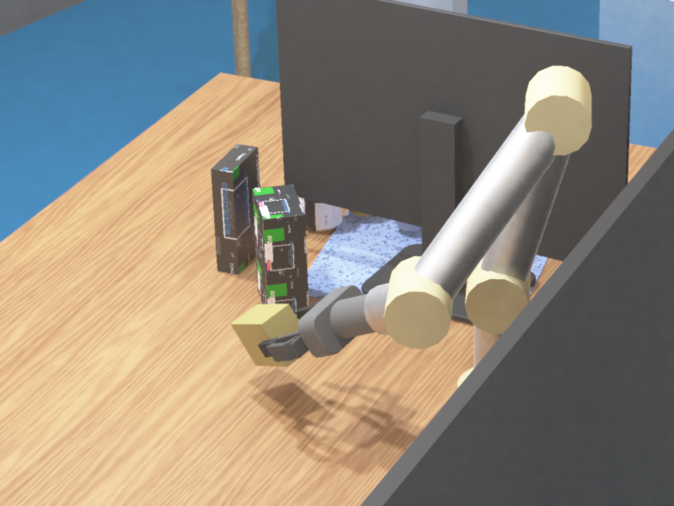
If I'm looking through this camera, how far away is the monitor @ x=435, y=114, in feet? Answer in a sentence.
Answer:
That's 11 feet.
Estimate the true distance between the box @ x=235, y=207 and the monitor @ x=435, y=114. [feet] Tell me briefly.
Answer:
Best guess: 1 foot.
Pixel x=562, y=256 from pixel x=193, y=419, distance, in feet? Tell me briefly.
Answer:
approx 2 feet
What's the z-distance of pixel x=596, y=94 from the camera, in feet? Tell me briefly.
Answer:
Somewhere near 10 feet.
